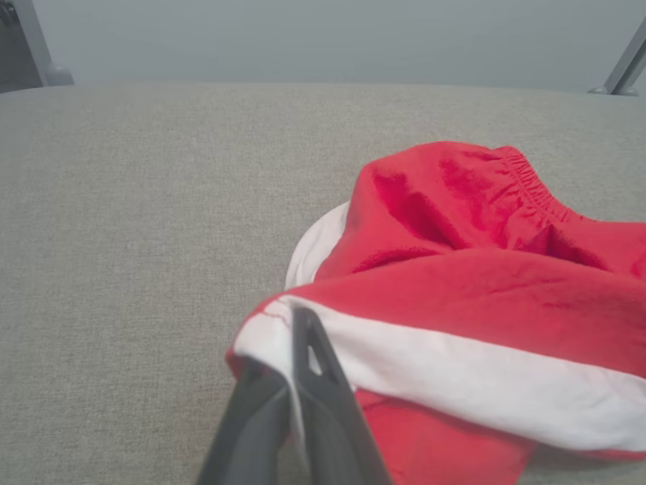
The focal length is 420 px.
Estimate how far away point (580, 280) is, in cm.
16.0
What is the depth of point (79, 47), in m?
0.632
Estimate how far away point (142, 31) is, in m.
0.622
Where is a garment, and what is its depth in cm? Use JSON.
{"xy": [536, 325], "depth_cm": 16.2}
